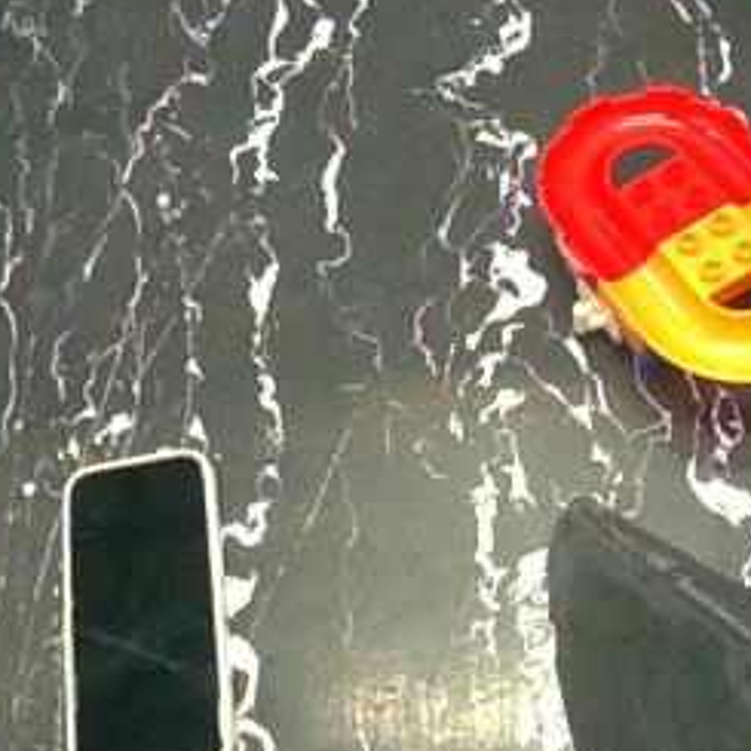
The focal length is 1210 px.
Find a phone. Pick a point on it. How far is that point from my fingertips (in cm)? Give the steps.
Where the fingertips would meet: at (195, 527), depth ≈ 14.9 cm
Phone: at (148, 691), depth ≈ 53.4 cm
Forward = object depth - fingertip depth = 53.4 - 14.9 = 38.5 cm
Right of the fingertips ≈ -2.5 cm
Down from the fingertips ≈ 12.4 cm
Straight-line distance = sqrt(forward^2 + right^2 + down^2) = sqrt(38.5^2 + (-2.5)^2 + 12.4^2) = 40.5 cm
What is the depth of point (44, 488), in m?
0.604
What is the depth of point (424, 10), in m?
0.660
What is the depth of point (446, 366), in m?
0.569
